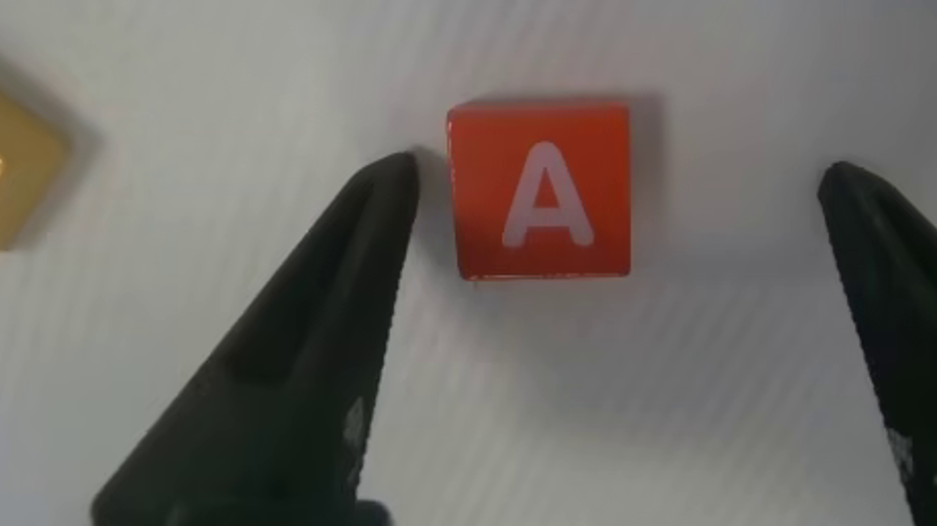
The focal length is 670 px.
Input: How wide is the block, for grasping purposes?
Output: Width-wise, the block comes in at 0.029 m.
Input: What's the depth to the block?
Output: In camera coordinates, the block has a depth of 0.110 m.
